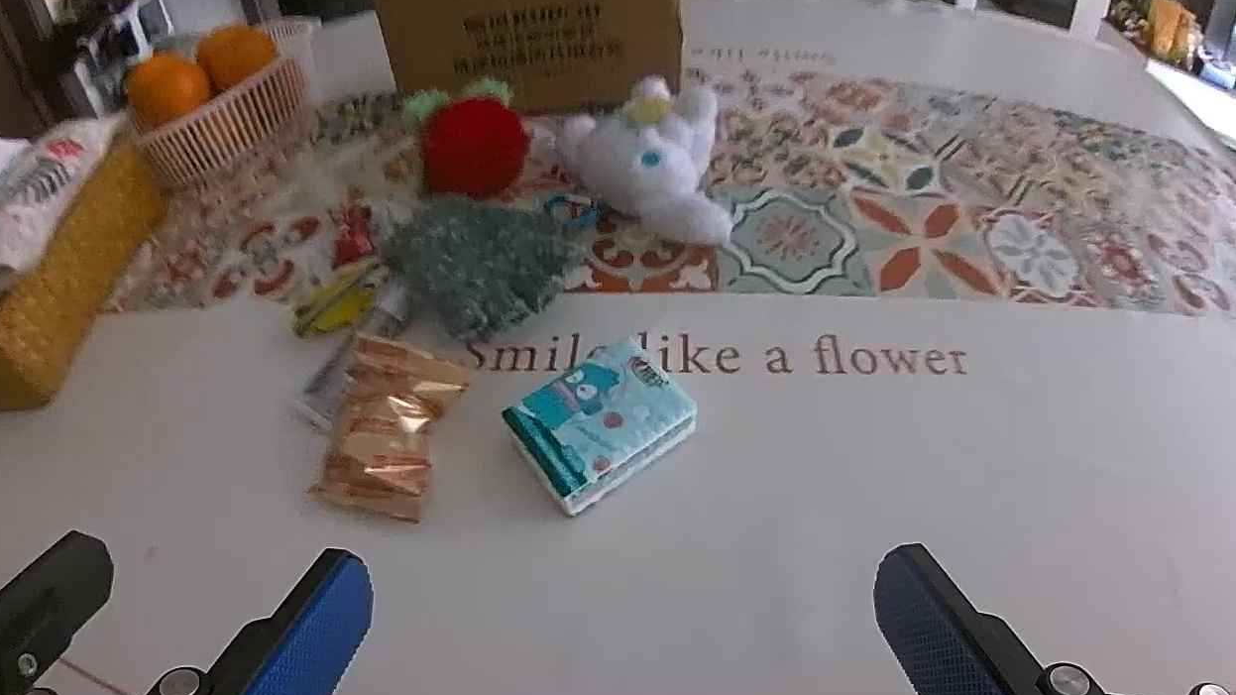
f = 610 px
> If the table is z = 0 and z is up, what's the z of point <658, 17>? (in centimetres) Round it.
~8 centimetres
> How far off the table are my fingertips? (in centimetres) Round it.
~12 centimetres
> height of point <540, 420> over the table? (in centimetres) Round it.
~3 centimetres
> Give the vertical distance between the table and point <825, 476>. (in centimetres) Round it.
~0 centimetres
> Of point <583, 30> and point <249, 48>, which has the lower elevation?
point <583, 30>
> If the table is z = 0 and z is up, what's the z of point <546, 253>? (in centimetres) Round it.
~3 centimetres
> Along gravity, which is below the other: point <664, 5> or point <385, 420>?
point <385, 420>
